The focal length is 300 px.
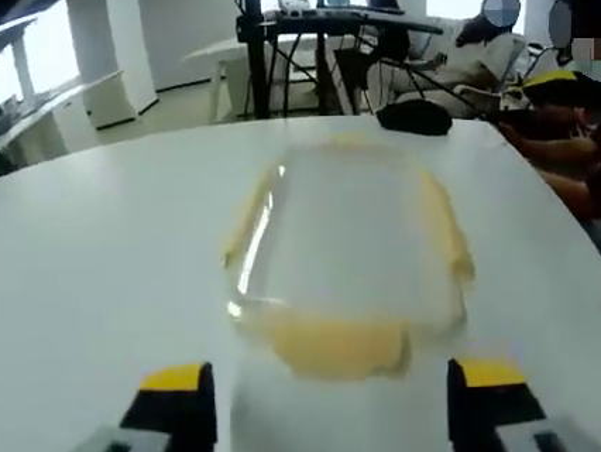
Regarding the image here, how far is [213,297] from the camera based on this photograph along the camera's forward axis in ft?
0.58

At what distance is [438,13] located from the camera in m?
3.17

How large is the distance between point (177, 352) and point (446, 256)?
0.18 m

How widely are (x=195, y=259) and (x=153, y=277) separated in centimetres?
3.5

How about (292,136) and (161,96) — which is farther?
(161,96)

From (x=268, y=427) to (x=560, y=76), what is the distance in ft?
0.97

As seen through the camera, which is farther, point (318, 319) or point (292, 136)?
point (292, 136)

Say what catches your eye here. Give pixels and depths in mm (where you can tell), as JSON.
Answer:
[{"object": "clear storage box", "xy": [342, 250]}, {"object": "stand", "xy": [292, 24], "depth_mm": 376}, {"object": "white table", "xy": [52, 300]}]

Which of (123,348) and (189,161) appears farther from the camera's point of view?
(189,161)

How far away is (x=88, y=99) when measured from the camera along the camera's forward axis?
3.01 metres

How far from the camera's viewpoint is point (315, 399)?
0.12 m

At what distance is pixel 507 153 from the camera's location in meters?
0.28

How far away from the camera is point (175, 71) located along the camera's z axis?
392.5 centimetres

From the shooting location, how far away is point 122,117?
3.27 metres

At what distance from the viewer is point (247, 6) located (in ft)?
1.38

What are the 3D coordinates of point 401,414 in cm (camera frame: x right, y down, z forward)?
(4.5, 8.8, 11.2)

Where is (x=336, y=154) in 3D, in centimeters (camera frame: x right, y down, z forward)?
(3.5, -7.2, 29.1)

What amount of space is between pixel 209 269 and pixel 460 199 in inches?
8.09
